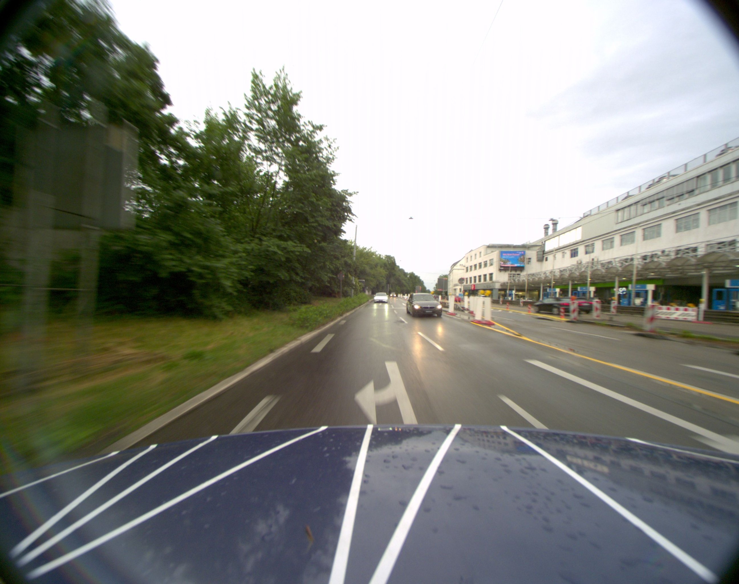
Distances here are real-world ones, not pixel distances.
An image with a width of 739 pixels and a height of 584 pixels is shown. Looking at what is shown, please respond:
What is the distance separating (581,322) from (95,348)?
1871 cm

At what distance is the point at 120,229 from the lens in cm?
356

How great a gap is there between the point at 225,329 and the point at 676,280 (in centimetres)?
4713

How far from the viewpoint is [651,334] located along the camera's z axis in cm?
915

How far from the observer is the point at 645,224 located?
36014 millimetres

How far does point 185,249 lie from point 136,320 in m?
2.54

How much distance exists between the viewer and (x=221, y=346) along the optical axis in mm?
6451

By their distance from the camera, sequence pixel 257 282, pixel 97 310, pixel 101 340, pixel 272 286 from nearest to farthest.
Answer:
1. pixel 101 340
2. pixel 97 310
3. pixel 257 282
4. pixel 272 286

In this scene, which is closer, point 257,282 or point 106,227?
point 106,227

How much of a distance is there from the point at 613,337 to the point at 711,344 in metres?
2.30

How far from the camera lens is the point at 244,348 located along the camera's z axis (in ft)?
20.9

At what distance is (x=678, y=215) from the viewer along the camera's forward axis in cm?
3131

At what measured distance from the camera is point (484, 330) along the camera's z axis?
10.3 metres

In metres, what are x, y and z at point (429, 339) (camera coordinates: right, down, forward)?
(1.93, 1.46, 8.52)

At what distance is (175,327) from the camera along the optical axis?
7813 millimetres

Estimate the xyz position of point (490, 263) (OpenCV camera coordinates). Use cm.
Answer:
(3293, -863, 7131)

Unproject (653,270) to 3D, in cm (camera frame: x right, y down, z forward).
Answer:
(2868, -245, 2639)

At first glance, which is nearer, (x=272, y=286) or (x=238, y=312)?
(x=238, y=312)

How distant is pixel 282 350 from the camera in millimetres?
7011

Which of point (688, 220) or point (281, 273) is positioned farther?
point (688, 220)

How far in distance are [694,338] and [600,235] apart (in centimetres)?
4723

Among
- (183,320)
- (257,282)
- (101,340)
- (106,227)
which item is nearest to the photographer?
(106,227)

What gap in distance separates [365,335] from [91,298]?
28.3ft
